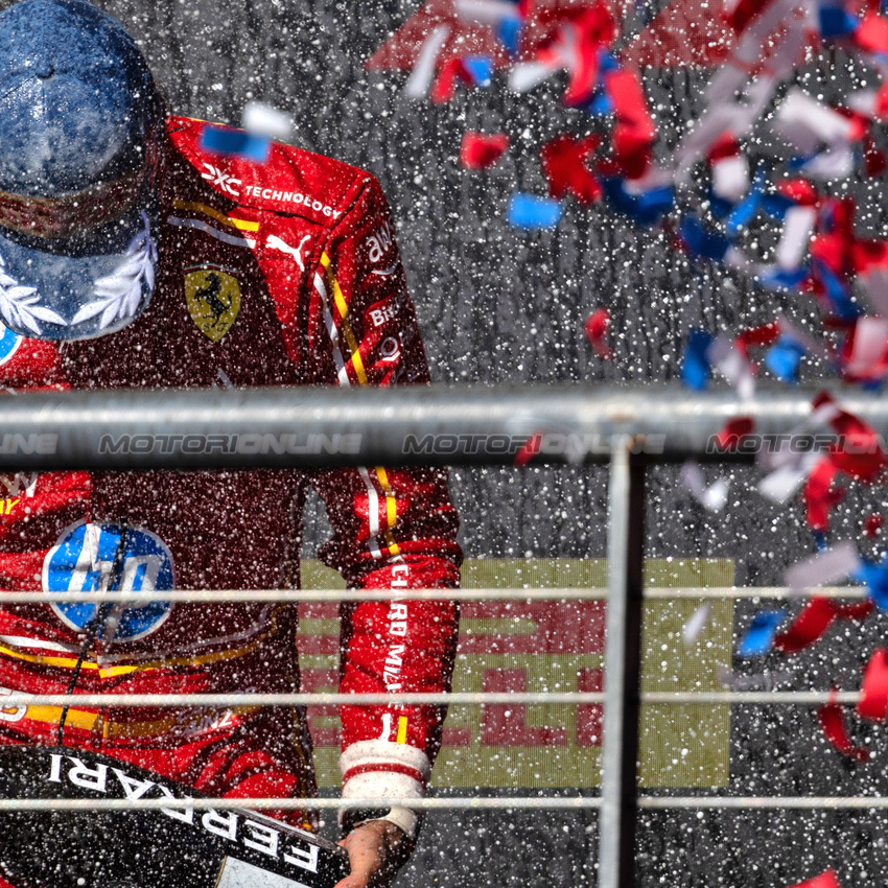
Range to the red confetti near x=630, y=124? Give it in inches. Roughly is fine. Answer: 47 inches
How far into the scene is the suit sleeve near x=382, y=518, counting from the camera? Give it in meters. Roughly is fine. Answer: 2.26 meters
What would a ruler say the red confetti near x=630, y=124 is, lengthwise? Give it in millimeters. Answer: 56 millimeters
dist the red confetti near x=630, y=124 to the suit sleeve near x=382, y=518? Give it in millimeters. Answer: 1098 millimeters
